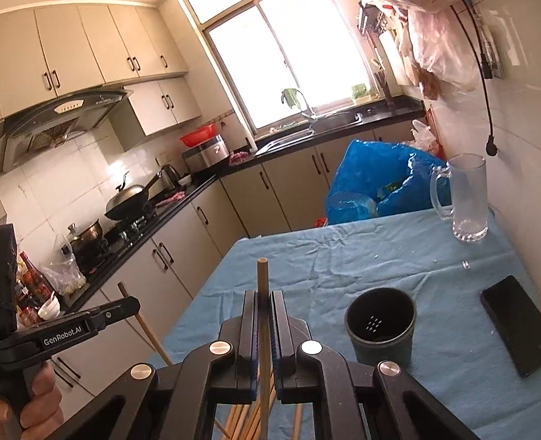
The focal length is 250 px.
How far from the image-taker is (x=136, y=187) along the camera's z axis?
4.425 ft

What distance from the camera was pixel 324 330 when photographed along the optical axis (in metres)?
0.368

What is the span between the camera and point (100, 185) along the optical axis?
4.772 ft

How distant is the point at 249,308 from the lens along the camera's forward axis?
4.04 inches

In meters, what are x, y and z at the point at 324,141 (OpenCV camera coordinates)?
(0.320, -0.463, 1.434)

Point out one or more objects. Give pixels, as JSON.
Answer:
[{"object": "black phone", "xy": [520, 330]}]

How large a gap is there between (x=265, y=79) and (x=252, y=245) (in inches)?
69.37

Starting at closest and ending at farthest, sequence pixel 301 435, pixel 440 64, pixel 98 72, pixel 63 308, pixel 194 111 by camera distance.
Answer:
1. pixel 301 435
2. pixel 440 64
3. pixel 63 308
4. pixel 98 72
5. pixel 194 111

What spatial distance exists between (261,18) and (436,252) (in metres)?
2.165

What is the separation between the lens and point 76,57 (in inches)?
37.75

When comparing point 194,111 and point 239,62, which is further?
point 194,111

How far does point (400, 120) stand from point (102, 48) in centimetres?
193.7

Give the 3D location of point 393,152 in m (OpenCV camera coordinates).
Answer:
(0.406, -0.224, 0.748)

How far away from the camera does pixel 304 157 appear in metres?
1.520

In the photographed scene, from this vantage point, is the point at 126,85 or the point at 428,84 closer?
the point at 428,84

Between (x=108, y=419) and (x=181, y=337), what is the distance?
487 mm

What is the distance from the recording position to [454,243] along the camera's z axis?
0.397 metres

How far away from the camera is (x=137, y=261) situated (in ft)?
3.544
